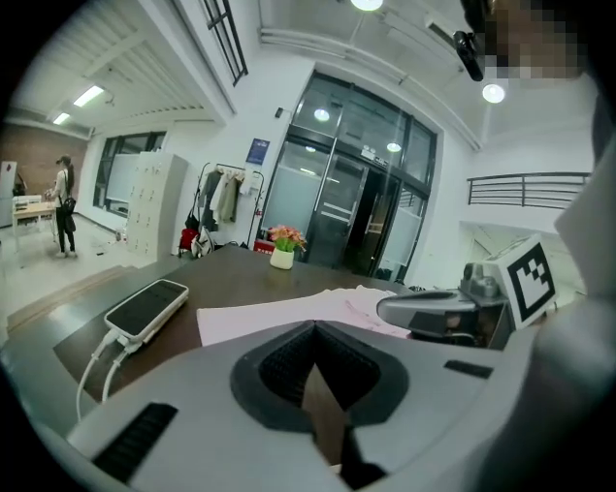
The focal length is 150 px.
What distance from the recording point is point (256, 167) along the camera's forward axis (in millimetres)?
2189

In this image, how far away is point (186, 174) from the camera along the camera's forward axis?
6.770 feet

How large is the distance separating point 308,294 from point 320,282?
0.15 m

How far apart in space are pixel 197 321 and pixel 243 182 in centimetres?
217.8

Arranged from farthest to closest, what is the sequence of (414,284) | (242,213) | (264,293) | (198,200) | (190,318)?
(414,284), (242,213), (198,200), (264,293), (190,318)

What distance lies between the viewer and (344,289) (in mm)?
601

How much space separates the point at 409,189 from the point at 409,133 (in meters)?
1.42

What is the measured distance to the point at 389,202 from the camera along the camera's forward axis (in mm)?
2899

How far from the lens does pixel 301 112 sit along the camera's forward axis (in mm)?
2411

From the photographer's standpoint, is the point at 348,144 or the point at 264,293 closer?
the point at 264,293

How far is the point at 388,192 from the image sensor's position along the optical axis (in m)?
2.88

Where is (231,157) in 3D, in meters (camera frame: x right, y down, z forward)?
(-1.295, -1.501, 2.109)

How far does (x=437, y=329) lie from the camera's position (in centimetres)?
9.5

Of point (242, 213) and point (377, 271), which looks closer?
point (242, 213)

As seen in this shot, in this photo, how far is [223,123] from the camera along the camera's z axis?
6.412ft

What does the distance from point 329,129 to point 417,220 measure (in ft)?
9.39

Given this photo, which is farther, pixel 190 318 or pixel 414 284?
pixel 414 284

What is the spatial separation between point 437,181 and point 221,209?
14.489 ft

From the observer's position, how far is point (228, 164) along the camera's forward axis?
212.5 centimetres

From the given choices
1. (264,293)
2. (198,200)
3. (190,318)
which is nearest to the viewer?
(190,318)

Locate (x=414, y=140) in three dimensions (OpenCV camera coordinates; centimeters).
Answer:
(262.8, -263.8, 269.1)

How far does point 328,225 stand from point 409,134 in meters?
3.04

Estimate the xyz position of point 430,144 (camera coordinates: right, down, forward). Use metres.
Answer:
(3.220, -2.721, 2.738)
